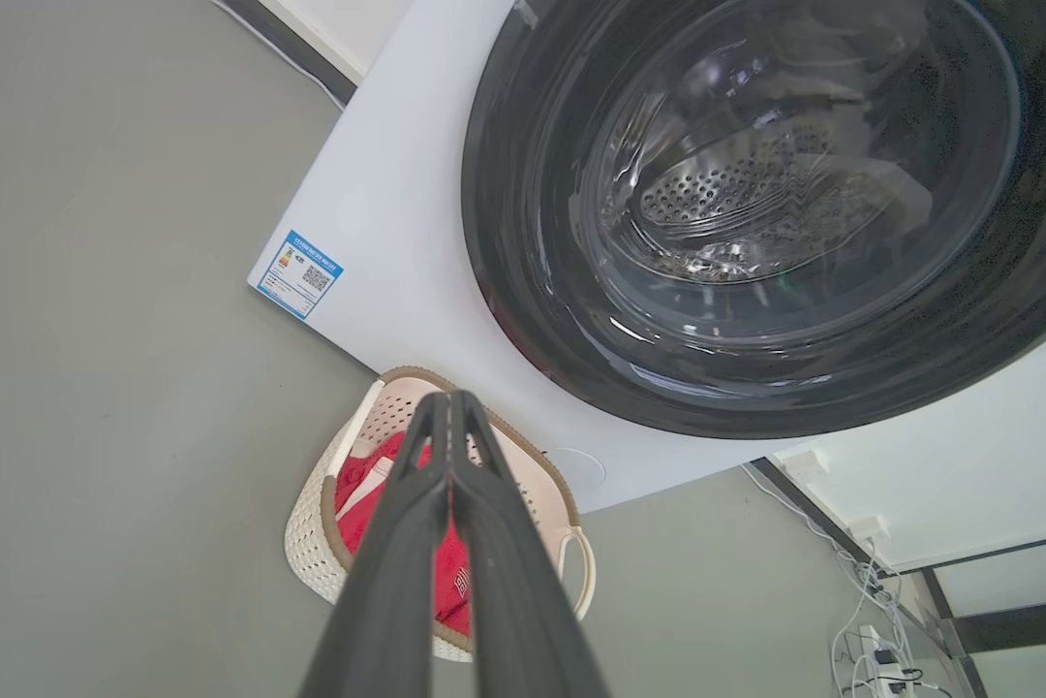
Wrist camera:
true width of the blue-edged label at pixel (299, 274): 6.8 centimetres.
the garment at pixel (360, 466) depth estimate: 52.8 centimetres.
Euclidean the blue-edged label at pixel (299, 274)–the white washing machine at pixel (692, 216): 41.5 centimetres.
farther from viewpoint the blue-edged label at pixel (299, 274) vs the basket at pixel (317, 554): The blue-edged label.
